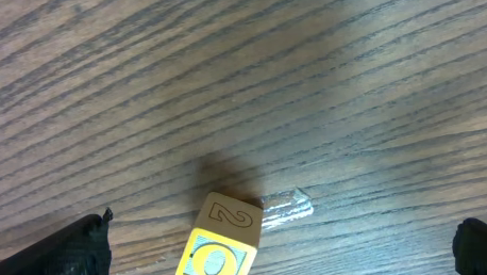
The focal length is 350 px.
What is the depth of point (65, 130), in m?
0.166
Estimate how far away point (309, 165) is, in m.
0.169
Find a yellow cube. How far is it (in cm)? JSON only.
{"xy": [221, 248], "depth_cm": 14.9}
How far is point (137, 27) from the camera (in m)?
0.150
